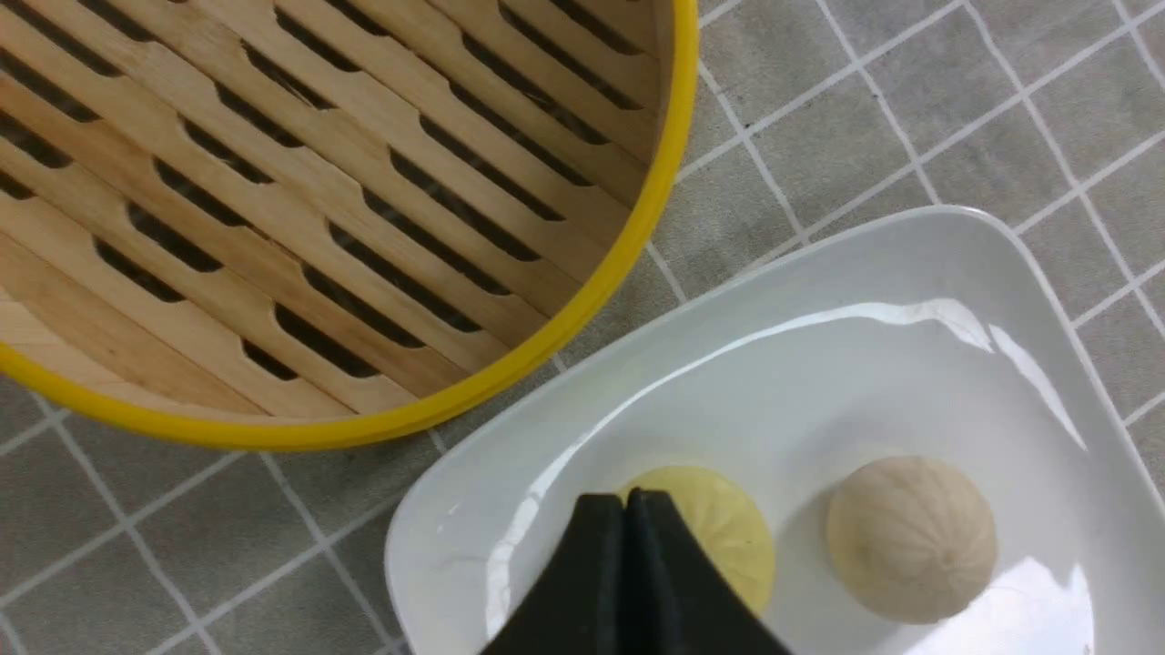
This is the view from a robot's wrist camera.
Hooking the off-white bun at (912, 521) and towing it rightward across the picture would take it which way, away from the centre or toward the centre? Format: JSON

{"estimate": "away from the centre"}

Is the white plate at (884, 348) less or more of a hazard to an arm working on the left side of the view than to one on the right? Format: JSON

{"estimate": "less"}

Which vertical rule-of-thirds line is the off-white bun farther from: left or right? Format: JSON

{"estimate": "left"}

